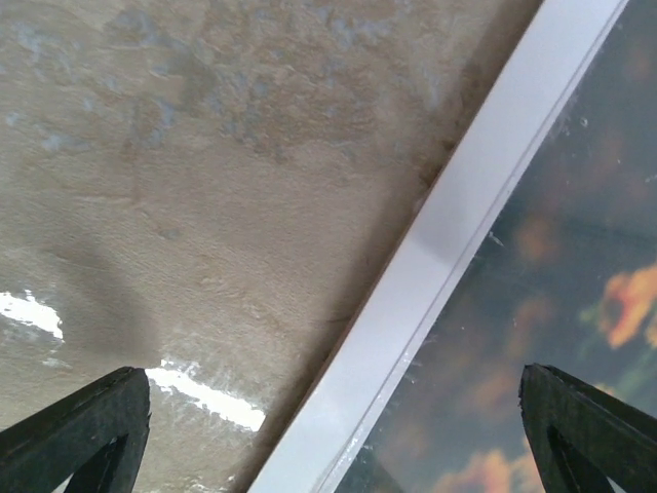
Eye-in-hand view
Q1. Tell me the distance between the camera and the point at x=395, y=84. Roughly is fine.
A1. That's 11 cm.

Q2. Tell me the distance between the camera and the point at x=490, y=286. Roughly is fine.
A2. That's 13 cm.

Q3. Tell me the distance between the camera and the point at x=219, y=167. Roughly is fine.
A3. That's 10 cm.

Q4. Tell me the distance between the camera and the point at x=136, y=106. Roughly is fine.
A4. That's 9 cm.

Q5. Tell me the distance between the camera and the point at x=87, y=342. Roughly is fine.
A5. That's 10 cm.

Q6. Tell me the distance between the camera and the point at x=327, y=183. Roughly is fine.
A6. That's 11 cm.

